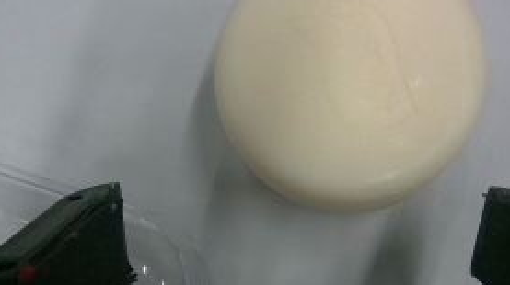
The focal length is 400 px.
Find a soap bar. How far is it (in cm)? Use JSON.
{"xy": [350, 85], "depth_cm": 8.9}
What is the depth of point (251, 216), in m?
0.13
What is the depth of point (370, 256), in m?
0.13
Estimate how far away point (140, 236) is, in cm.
13.1
